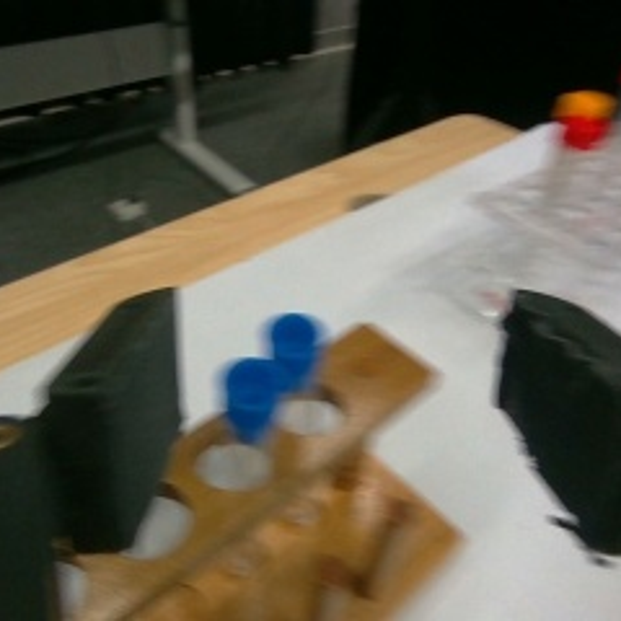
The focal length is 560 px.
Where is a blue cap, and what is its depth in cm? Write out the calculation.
Location: (254, 379)
Opposite edges: (254, 358), (254, 441)
Span in pixels = 441 − 358 = 83 px
Actual span ≈ 2.1 cm
Distance from the camera = focal length × actual span ÷ span in pixels = 560 × 2.1 ÷ 83 = 14.2 cm
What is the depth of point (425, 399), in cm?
29.9
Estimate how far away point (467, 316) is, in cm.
35.1
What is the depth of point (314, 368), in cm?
15.7
